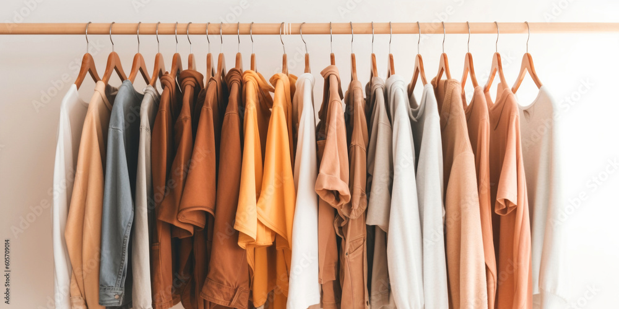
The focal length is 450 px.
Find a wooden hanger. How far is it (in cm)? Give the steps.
Position in the image: (418, 67)
Opposite edges: (409, 96), (418, 21)
Size in the image = √((418 - 409)² + (96 - 21)²) = 76 px
Actual size ≈ 22.5 cm
Depth = focal length · actual size / size in the image = 450 · 22.5 / 76 = 133.2 cm
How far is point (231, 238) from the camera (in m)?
1.147
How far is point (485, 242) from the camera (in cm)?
116.7
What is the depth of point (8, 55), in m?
1.730
